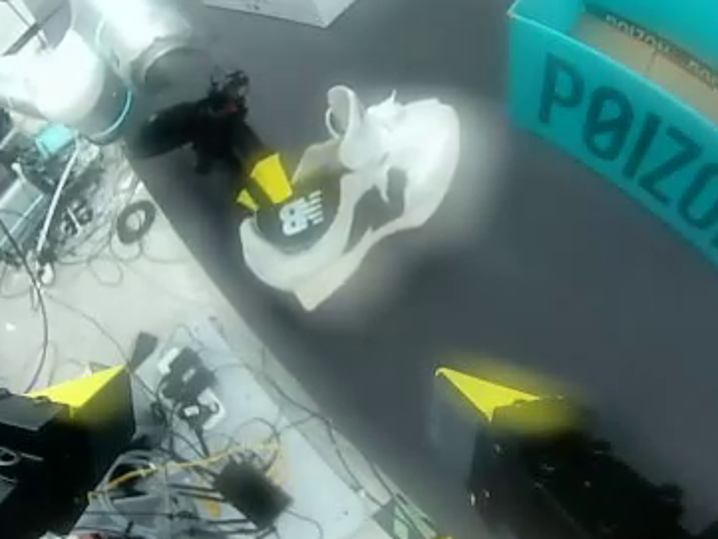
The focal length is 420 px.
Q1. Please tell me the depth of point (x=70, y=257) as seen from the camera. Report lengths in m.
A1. ~1.587 metres

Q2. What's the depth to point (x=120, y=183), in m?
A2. ~1.683 metres

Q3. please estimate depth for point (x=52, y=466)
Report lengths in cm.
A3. ~6.3 centimetres

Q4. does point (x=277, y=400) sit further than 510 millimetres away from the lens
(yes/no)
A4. yes

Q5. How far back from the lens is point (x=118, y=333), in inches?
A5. ~54.6 inches

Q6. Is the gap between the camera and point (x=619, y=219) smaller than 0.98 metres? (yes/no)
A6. yes

